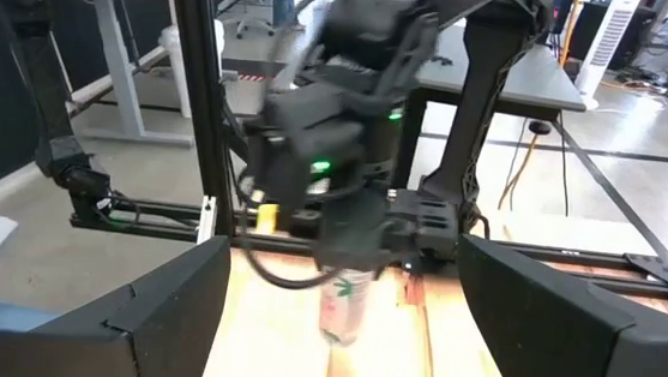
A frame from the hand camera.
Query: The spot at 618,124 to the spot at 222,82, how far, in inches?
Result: ~139.3 inches
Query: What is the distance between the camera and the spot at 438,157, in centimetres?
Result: ~255.1 centimetres
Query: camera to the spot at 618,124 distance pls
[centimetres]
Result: ~311.4 centimetres
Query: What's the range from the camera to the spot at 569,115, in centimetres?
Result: ~318.2 centimetres
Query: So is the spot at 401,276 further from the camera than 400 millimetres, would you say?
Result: yes
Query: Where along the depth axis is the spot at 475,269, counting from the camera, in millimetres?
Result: ~98 millimetres
